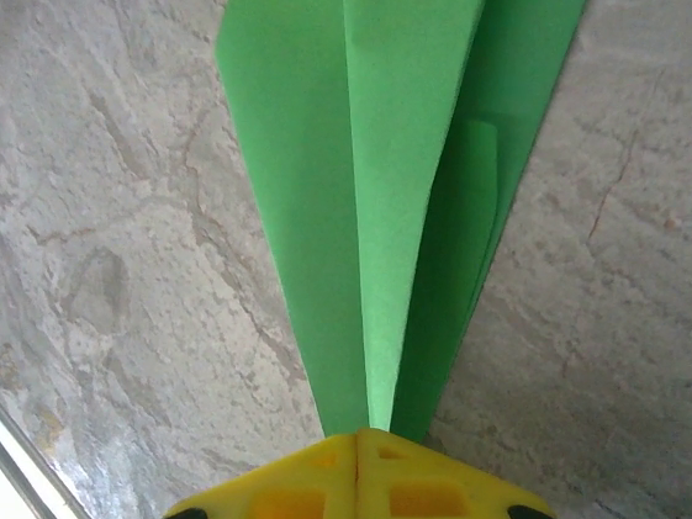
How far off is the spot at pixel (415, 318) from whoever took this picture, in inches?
4.1 in
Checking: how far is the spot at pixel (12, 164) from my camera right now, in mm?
202 mm
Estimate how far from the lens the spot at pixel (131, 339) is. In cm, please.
15.7 cm
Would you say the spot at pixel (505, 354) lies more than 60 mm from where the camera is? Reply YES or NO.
YES
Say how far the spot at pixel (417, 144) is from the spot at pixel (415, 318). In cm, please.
3.8 cm
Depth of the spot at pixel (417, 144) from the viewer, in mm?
105 mm
